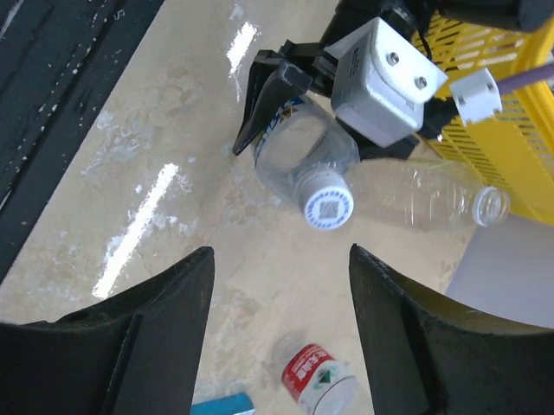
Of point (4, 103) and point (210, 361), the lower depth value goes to point (4, 103).
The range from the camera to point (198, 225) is 43.2 centimetres.
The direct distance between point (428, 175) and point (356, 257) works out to 28.2 centimetres.
